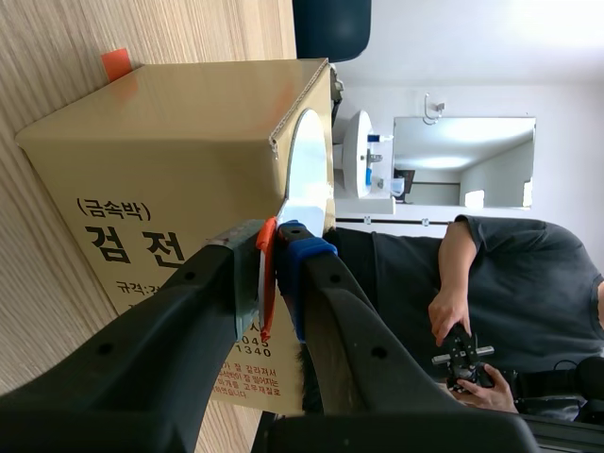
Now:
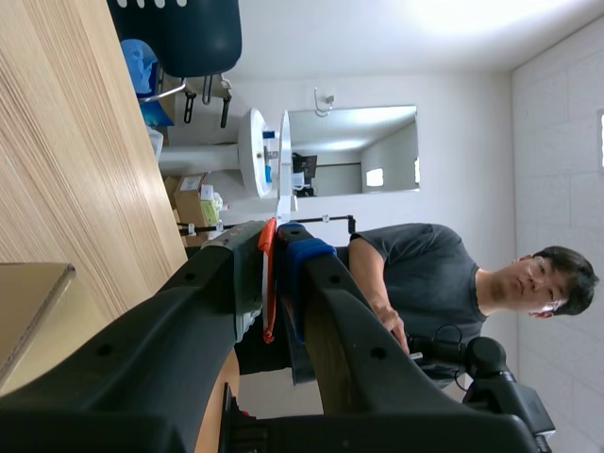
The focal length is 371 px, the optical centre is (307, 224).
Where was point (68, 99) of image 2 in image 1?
[262, 27]
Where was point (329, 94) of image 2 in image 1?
[440, 102]
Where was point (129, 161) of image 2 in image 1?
hidden
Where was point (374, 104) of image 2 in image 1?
[487, 114]
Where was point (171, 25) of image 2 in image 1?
[310, 13]
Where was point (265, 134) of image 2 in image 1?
[370, 137]
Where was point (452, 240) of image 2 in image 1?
[570, 243]
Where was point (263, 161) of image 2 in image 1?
[365, 164]
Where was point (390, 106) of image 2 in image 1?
[505, 117]
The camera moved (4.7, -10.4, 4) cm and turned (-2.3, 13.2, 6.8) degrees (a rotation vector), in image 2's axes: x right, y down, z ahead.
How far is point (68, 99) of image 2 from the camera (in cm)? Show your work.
Match in image 1: (262, 27)
Lens distortion: small
With the camera's turn undone = (262, 27) rotated by (2.3, -13.2, -6.8) degrees = (142, 6)
Parallax in y = 6 - 99 = -93 px
Pixels from centre = 6 - 224 = -218 px
Depth = (focal length × move down - pixels from centre × move ahead) / parallax = (371 × (-10.4) - (-218) × 4) / (-93) = (-3858.4 - (-872)) / (-93) = -2986.4 / (-93) = 32.1 cm
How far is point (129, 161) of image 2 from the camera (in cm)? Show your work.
Match in image 1: hidden, so can't triangulate
Depth by eye ≈ 43.0 cm
